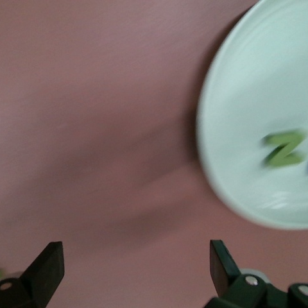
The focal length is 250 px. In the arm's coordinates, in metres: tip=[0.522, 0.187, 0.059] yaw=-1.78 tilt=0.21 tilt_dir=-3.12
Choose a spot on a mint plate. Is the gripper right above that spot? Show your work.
Mint plate: pixel (248, 95)
Spot straight below the gripper: (136, 198)
Error right in the picture ≈ 0.093 m
Error up in the picture ≈ 0.089 m
Picture right, in the arm's axes = (cos(yaw), sin(yaw)) = (cos(-1.78), sin(-1.78)) = (-0.208, -0.978)
Picture up, in the arm's axes = (-sin(yaw), cos(yaw)) = (0.978, -0.208)
Move = error right × picture right + error up × picture up = 0.093 × (-0.208, -0.978) + 0.089 × (0.978, -0.208) = (0.068, -0.109) m
Goal = tip + move = (0.522, 0.187) + (0.068, -0.109) = (0.590, 0.078) m
Distance to move = √(0.068² + (-0.109)²) = 0.128 m
Lined up (within 0.02 m)? 0.128 ≥ 0.02, so no
